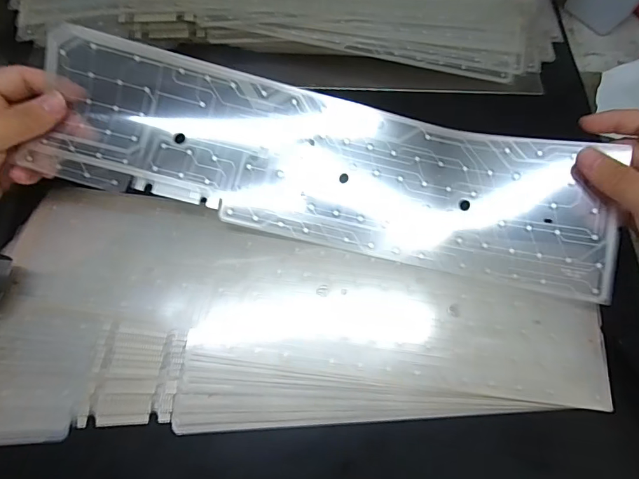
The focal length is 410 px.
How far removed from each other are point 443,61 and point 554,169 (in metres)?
0.124

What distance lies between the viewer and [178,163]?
30.3cm

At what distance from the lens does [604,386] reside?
0.870 ft

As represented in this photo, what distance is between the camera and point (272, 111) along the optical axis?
30.9 cm

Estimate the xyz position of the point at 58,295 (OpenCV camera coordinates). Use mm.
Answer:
(-179, 38, 293)

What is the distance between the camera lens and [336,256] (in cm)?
29.8

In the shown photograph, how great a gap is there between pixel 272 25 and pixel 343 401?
0.292 m

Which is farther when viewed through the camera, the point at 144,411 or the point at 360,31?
the point at 360,31

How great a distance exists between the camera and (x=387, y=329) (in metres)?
0.277

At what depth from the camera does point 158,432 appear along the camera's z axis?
268 mm

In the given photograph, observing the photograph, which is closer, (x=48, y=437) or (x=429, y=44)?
(x=48, y=437)

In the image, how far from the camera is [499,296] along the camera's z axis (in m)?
0.286

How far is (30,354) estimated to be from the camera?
0.281 metres

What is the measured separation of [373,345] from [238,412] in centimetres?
9.6

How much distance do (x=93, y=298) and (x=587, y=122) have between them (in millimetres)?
375

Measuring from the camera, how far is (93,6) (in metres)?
0.334

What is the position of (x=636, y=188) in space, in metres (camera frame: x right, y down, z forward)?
(0.198, -0.032, 0.245)

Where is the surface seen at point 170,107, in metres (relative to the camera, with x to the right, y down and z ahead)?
(-0.110, -0.099, 0.307)

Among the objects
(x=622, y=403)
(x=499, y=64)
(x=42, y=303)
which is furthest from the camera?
(x=499, y=64)

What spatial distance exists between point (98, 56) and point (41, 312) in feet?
0.599

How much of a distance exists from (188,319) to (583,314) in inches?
10.81

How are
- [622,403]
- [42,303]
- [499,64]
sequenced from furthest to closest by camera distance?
[499,64] > [42,303] > [622,403]
